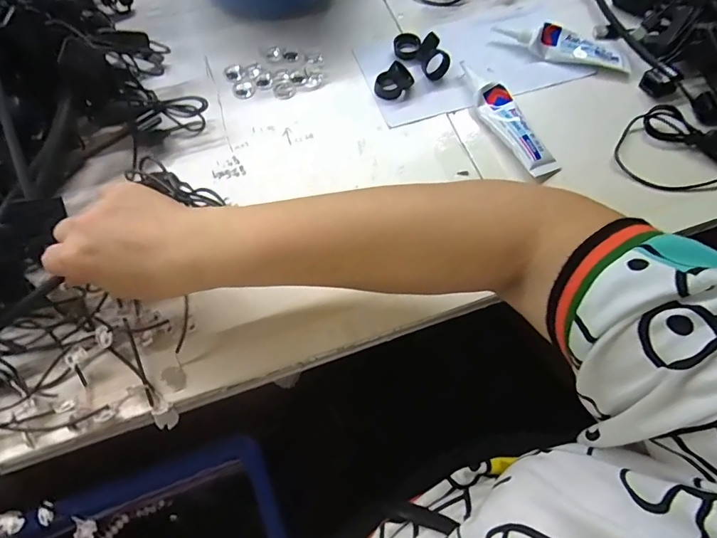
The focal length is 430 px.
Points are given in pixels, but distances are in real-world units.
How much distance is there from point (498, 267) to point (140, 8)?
49.8 centimetres

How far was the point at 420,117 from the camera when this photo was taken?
44.0 cm

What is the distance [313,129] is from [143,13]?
0.25 m

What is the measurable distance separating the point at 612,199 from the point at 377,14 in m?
0.33

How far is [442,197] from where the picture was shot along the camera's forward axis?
0.26m

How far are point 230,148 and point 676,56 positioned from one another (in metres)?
0.46

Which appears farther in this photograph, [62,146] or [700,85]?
[700,85]

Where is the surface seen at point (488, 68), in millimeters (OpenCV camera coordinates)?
(139, -215, 464)

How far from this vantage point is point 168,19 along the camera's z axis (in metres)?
0.48

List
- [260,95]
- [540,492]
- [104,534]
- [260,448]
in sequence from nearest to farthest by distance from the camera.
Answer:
[540,492], [260,95], [260,448], [104,534]

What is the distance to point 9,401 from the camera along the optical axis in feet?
1.06

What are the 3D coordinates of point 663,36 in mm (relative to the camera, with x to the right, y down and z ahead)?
(319, -243, 453)

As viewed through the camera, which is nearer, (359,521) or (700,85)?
(700,85)

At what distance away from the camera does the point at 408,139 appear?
0.43 metres

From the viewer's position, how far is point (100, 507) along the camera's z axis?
67.5cm

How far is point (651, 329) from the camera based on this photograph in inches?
7.91

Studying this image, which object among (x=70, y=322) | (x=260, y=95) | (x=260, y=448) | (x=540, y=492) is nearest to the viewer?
(x=540, y=492)

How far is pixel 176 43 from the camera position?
1.545 ft

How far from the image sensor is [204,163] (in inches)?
16.18

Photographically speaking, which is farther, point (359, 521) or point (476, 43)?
point (359, 521)

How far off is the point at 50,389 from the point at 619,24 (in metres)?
0.65

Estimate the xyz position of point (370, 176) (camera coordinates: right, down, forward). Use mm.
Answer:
(12, -88, 412)

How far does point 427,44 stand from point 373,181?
0.16 metres
